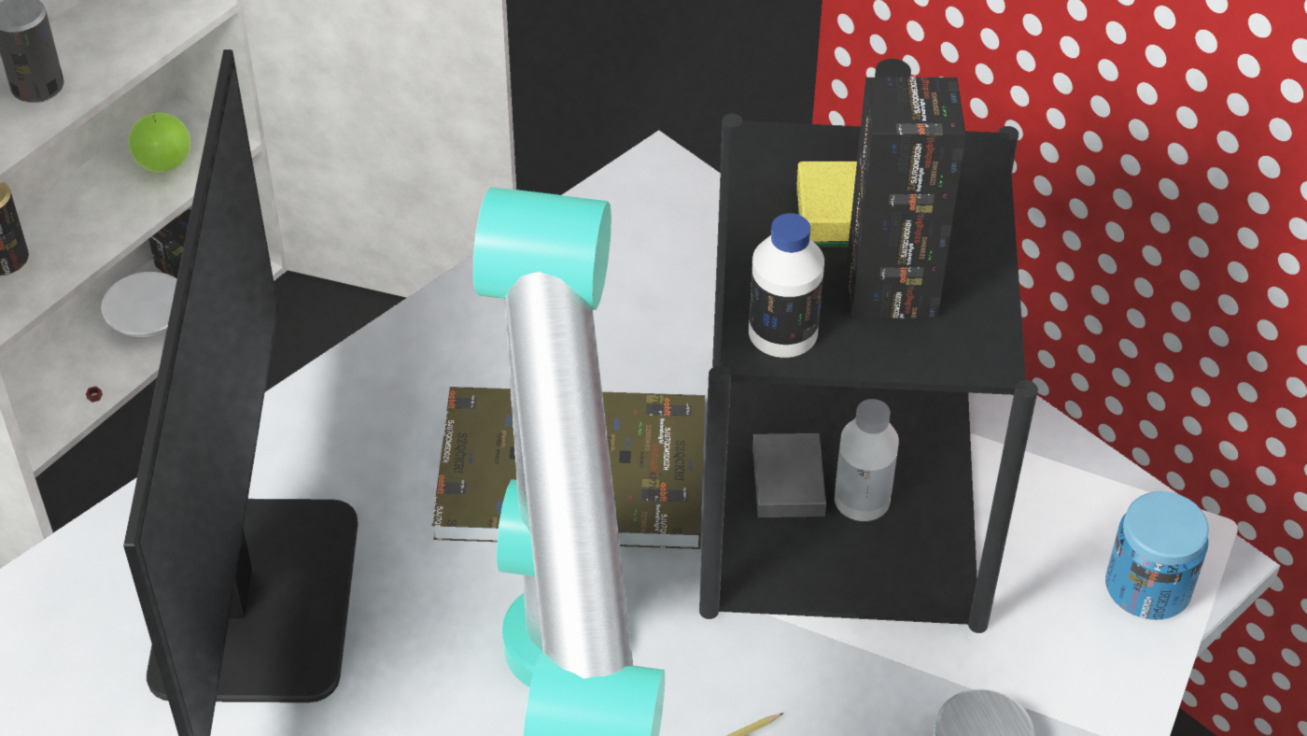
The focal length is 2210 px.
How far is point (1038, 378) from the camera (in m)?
2.628
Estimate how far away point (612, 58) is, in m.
3.585
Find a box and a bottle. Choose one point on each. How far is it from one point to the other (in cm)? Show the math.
Box: at (904, 195), depth ~ 169.2 cm
Bottle: at (786, 289), depth ~ 170.9 cm
Offset across the image ~ 11.4 cm
Depth offset = 170.9 - 169.2 = 1.7 cm
Total distance = sqrt(offset across the image**2 + depth offset**2) = sqrt(11.4**2 + 1.7**2) = 11.5 cm
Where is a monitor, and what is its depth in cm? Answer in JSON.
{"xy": [213, 470], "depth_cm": 178.3}
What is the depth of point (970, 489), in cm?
208.6
